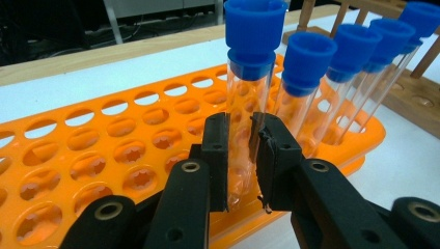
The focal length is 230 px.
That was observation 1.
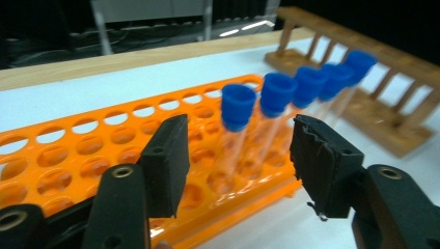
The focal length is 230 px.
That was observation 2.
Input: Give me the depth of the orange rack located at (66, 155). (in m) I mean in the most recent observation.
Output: Depth: 0.15 m.
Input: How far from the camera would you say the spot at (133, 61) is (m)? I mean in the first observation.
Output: Somewhere near 0.30 m.
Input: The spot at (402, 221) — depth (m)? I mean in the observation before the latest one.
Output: Roughly 0.05 m from the viewpoint.
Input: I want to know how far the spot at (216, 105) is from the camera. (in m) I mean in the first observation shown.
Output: It's roughly 0.16 m from the lens.
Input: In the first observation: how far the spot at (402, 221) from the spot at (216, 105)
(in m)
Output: My estimate is 0.12 m.
